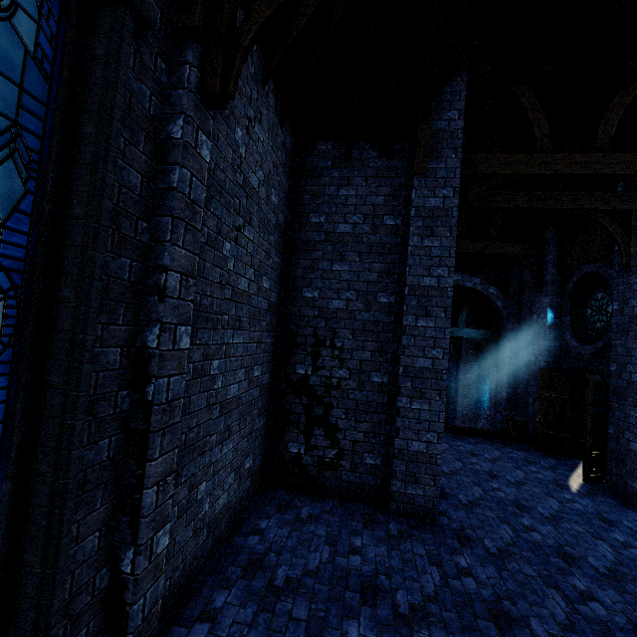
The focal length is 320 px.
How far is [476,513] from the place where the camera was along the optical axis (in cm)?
600

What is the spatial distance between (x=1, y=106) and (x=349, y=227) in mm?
5209

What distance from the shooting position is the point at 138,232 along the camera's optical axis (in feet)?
9.24

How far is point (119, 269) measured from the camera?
8.66ft

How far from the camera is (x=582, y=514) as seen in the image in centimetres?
632

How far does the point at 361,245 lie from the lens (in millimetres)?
6379

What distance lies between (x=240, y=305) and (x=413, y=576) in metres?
4.35

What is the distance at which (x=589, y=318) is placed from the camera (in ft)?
31.4

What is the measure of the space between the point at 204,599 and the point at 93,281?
145 inches

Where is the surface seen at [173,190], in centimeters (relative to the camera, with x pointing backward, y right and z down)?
(-294, -134, -118)

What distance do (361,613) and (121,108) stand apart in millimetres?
5409

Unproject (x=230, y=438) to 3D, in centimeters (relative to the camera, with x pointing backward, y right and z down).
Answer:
(-462, -128, 174)

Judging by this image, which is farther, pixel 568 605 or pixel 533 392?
pixel 533 392

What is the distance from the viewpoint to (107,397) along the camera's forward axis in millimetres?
2619

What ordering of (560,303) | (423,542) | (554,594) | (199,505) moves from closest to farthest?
(199,505) < (554,594) < (423,542) < (560,303)

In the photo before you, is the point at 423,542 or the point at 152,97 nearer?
the point at 152,97

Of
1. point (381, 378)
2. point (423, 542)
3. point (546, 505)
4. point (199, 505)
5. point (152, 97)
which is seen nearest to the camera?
point (152, 97)

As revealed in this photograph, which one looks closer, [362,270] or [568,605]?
[568,605]

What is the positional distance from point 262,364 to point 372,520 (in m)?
3.28

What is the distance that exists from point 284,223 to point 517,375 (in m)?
12.0

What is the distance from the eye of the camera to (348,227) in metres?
6.45

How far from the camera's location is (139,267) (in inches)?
113

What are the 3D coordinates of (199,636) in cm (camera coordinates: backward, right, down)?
(-316, -118, 316)
